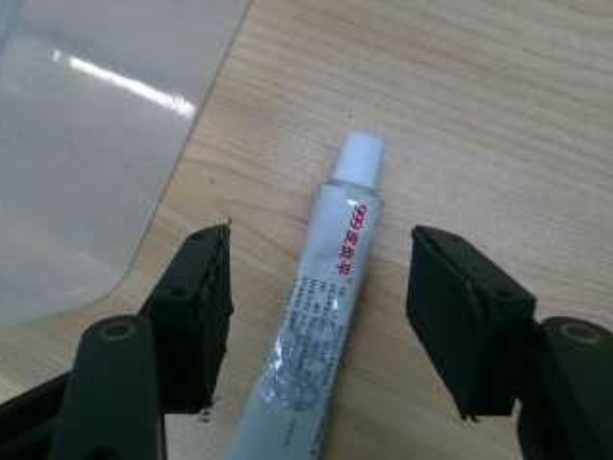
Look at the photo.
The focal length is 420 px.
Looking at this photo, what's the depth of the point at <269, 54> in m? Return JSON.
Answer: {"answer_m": 0.152}
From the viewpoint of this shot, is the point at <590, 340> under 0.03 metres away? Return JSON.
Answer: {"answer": false}
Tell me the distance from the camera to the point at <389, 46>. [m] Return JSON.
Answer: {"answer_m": 0.149}
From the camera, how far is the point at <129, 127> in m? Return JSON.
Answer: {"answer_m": 0.153}
